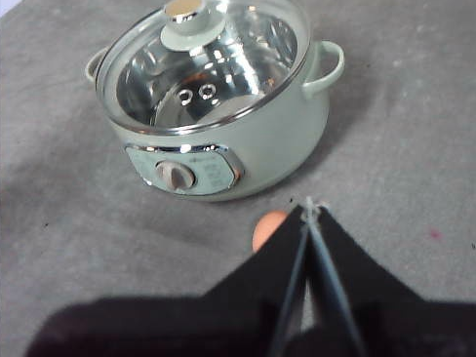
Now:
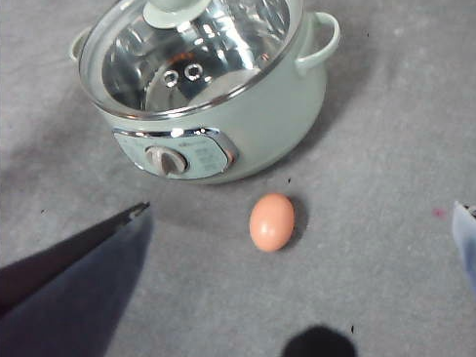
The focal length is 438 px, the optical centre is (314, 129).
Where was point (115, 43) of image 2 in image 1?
[131, 62]
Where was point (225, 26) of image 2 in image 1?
[235, 53]
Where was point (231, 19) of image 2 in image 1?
[241, 46]
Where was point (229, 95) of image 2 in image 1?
[237, 115]
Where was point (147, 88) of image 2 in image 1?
[158, 107]
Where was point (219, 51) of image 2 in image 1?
[228, 75]
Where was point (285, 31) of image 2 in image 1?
[292, 59]
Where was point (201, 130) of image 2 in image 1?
[211, 146]
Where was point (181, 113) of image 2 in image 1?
[192, 130]
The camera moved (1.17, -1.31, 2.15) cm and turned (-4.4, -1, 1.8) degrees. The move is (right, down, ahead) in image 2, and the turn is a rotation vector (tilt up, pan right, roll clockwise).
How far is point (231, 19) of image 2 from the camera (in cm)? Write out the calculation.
In image 1: (241, 46)
Lens distortion: small
Without the rotation = (241, 46) rotated by (4.4, 1, -1.8) degrees = (244, 13)
Shift in x = 244 - 231 = 13 px
Pixels from centre = 244 - 314 = -70 px
Depth = (focal length × move right - pixels from centre × move ahead) / shift = (438 × 1.17 - (-70) × 2.15) / 13 = (512.46 - (-150.5)) / 13 = 662.96 / 13 = 51.0 cm
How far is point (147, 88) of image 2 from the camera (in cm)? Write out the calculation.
In image 1: (158, 107)
Lens distortion: small
Without the rotation = (158, 107) rotated by (4.4, 1, -1.8) degrees = (164, 78)
Shift in x = 164 - 147 = 17 px
Pixels from centre = 164 - 314 = -150 px
Depth = (focal length × move right - pixels from centre × move ahead) / shift = (438 × 1.17 - (-150) × 2.15) / 17 = (512.46 - (-322.5)) / 17 = 834.96 / 17 = 49.1 cm
